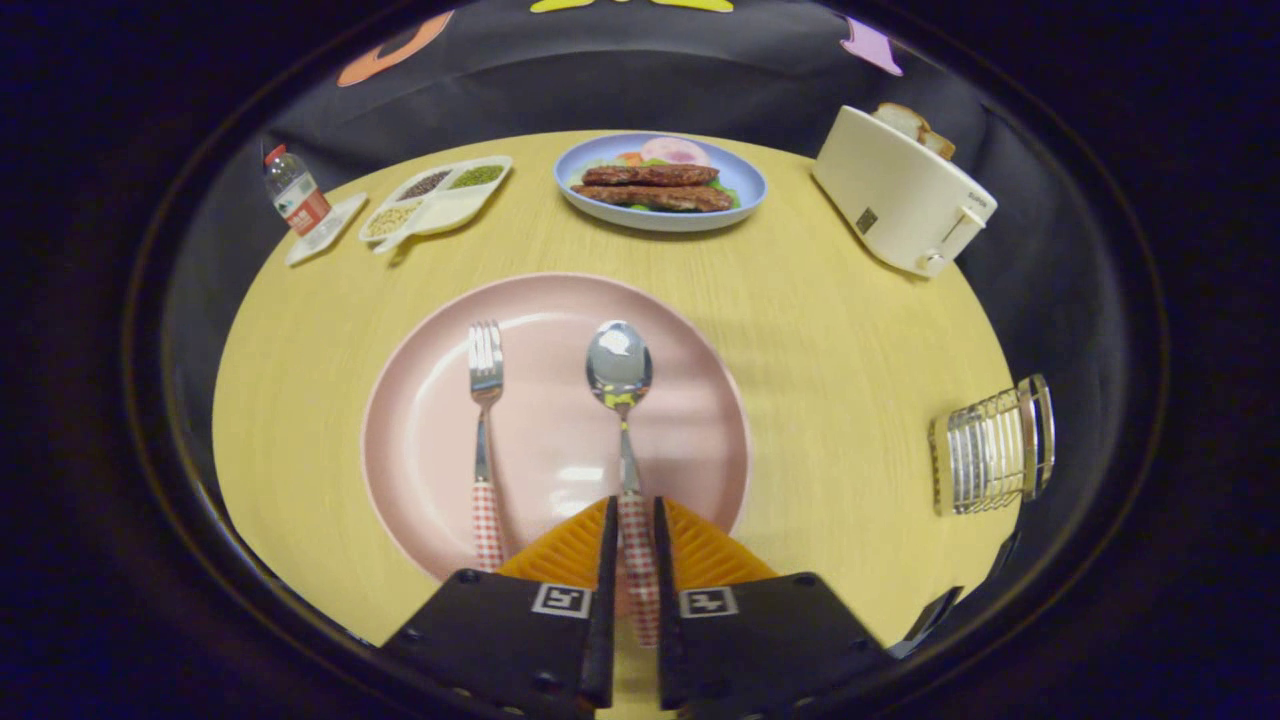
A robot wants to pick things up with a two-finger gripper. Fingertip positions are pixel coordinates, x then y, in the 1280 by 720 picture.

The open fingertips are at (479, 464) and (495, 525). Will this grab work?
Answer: No

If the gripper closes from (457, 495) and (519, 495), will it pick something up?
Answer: Yes

